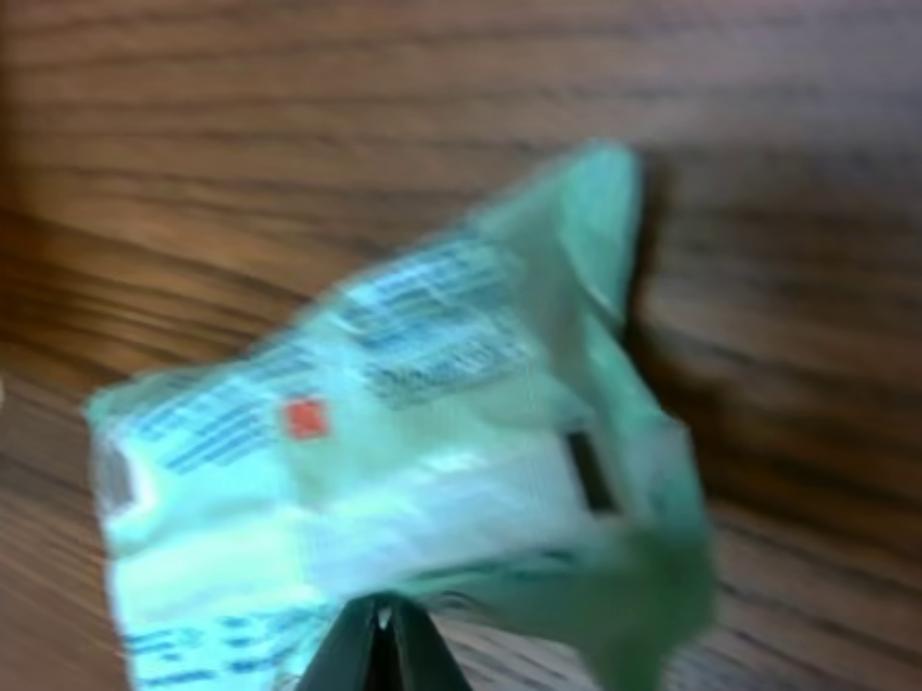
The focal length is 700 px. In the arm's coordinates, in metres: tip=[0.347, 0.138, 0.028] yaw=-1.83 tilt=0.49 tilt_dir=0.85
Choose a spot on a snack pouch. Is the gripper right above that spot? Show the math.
Snack pouch: at (433, 452)
Spot straight below the gripper: (469, 532)
Offset right in the picture ~ 0.006 m, after correcting for the viewing angle (in raw pixels, the point is left of the landing spot)
Offset up in the picture ~ 0.027 m
Picture right, in the arm's axes = (cos(yaw), sin(yaw)) = (cos(-1.83), sin(-1.83)) = (-0.256, -0.967)
Picture up, in the arm's axes = (-sin(yaw), cos(yaw)) = (0.967, -0.256)
Move = offset right * picture right + offset up * picture up = 0.006 * (-0.256, -0.967) + 0.027 * (0.967, -0.256) = (0.025, -0.013) m
Target = tip + move = (0.347, 0.138) + (0.025, -0.013) = (0.372, 0.125) m
Length of the move = sqrt(0.025**2 + (-0.013)**2) = 0.028 m
Lined up (within 0.02 m)? 0.028 >= 0.02, so no
